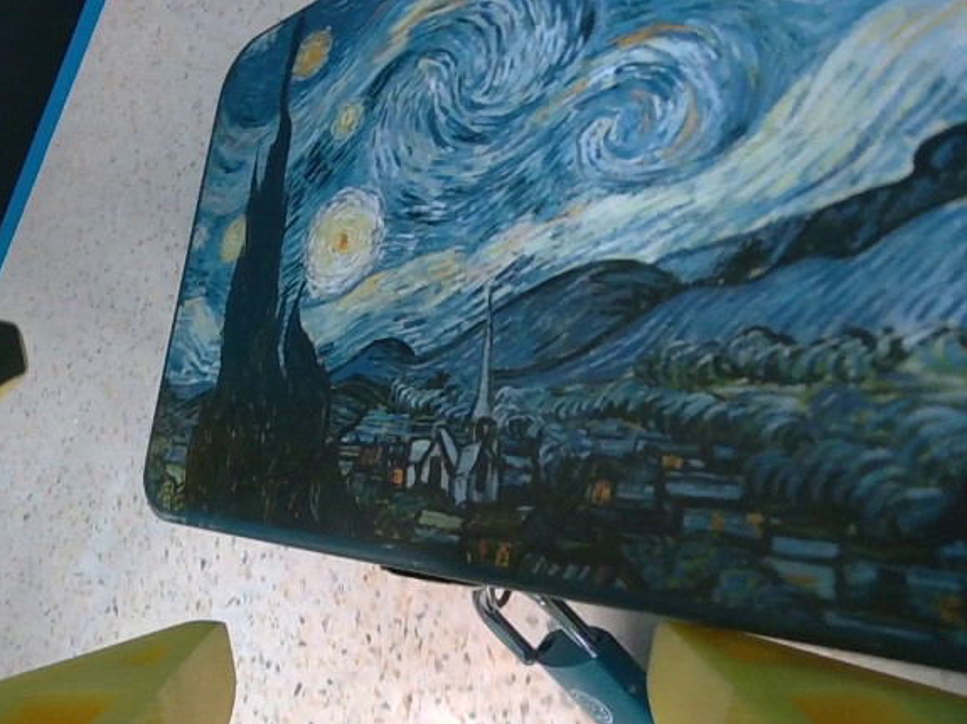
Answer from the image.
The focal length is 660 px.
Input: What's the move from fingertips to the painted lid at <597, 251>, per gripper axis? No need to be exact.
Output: 23mm right, then 50mm up, then 28mm forward
